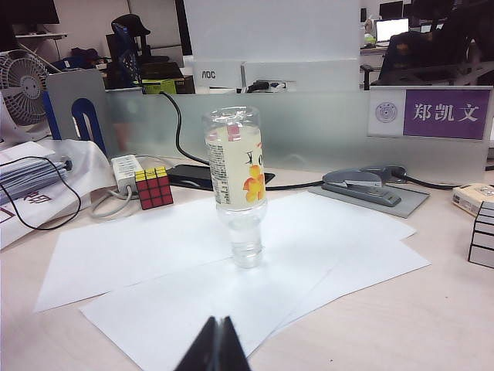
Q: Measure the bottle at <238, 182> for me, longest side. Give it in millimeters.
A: close to 203 millimeters
